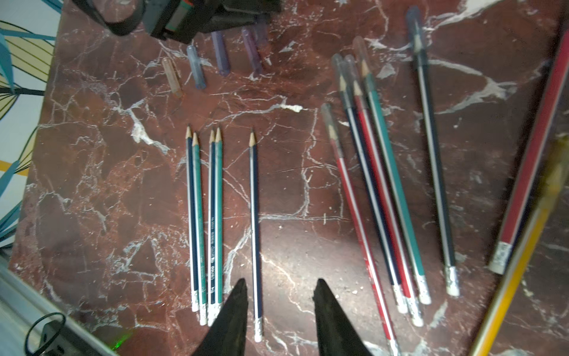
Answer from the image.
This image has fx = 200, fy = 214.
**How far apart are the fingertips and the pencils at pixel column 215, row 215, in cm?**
12.8 cm

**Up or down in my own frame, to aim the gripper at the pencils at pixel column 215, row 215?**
down

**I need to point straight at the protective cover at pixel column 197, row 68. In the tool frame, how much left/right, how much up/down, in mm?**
93 mm to the left / 88 mm up

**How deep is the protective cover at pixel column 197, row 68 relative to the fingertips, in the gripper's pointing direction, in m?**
0.183 m

